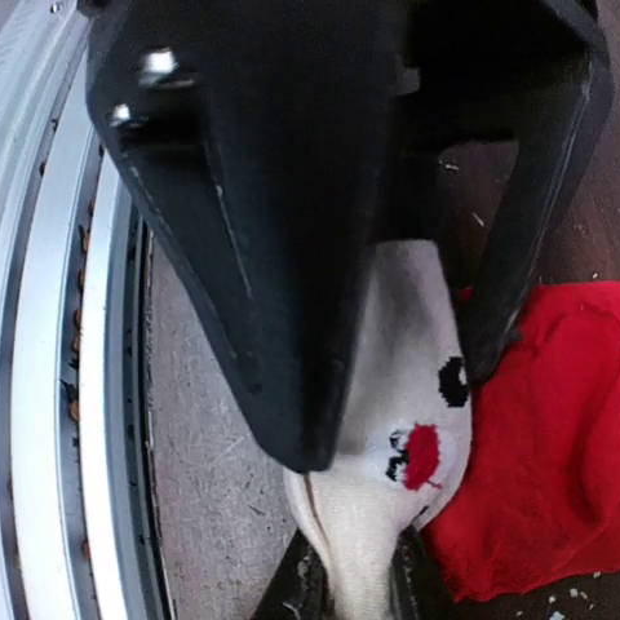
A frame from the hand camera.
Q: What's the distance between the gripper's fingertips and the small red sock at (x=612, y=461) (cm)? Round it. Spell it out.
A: Seven centimetres
